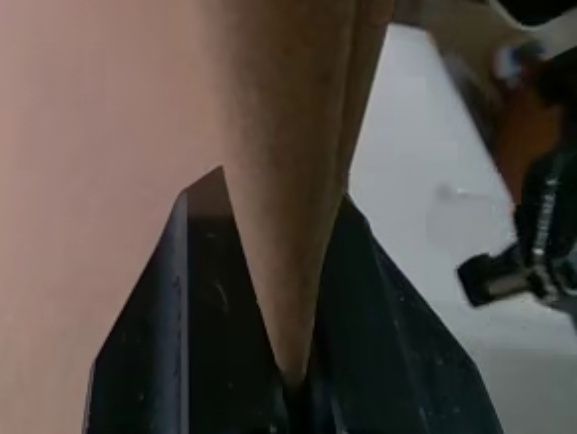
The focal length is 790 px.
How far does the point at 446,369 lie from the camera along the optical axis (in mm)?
68

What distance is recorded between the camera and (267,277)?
6.5cm

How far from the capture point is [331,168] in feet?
0.207

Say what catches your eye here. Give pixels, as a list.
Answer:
- paper [130,120]

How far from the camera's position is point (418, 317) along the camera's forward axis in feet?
0.231

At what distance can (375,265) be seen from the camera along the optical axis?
7.2 centimetres

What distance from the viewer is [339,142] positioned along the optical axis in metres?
0.063
